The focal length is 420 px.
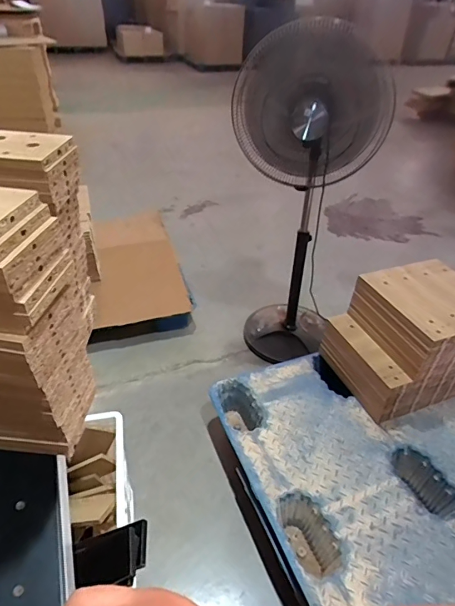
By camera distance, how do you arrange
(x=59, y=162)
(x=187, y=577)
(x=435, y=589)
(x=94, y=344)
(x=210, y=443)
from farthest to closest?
(x=94, y=344)
(x=210, y=443)
(x=187, y=577)
(x=435, y=589)
(x=59, y=162)

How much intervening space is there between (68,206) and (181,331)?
1431mm

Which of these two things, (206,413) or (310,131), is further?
(206,413)

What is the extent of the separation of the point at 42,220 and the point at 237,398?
1257 mm

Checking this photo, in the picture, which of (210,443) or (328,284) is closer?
(210,443)

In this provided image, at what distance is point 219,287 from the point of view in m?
2.243

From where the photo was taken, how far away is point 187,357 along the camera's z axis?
73.74 inches

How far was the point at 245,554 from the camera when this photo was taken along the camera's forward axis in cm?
127.5

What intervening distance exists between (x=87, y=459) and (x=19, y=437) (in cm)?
79.6

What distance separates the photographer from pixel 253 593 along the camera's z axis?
46.84 inches

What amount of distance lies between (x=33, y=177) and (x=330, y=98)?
0.879 meters

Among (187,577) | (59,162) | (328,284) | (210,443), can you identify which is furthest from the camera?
(328,284)

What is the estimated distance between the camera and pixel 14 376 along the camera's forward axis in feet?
1.274

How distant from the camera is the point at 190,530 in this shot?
1.315 meters

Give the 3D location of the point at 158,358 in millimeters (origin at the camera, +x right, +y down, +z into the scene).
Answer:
(-303, 244, 1861)

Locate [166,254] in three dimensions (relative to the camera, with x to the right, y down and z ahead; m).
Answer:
(-0.308, -0.241, 2.111)

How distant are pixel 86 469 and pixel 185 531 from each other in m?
0.372

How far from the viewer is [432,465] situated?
4.326ft

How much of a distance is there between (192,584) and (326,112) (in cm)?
135.0

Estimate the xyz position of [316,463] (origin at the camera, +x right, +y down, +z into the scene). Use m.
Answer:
(0.276, 0.496, 1.304)

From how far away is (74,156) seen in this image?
50.1cm

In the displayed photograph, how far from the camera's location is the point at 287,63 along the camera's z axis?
1091 millimetres
